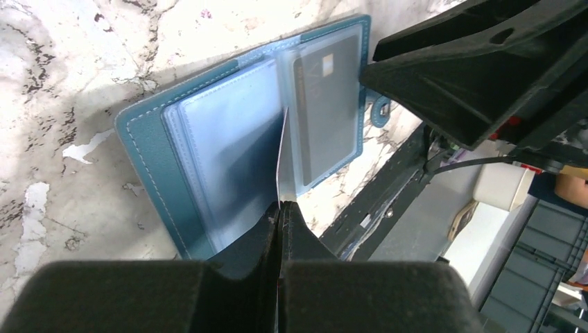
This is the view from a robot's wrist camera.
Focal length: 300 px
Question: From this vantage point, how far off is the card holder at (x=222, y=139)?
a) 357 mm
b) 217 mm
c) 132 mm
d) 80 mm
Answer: c)

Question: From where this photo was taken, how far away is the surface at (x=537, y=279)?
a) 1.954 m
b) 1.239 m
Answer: a)

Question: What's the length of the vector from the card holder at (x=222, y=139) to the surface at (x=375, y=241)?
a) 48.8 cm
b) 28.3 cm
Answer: b)

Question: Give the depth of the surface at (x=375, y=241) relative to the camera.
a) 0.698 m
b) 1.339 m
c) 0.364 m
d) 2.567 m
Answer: c)

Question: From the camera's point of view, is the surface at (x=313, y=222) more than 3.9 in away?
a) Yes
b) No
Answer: a)

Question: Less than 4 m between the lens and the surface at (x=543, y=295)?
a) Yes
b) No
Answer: a)

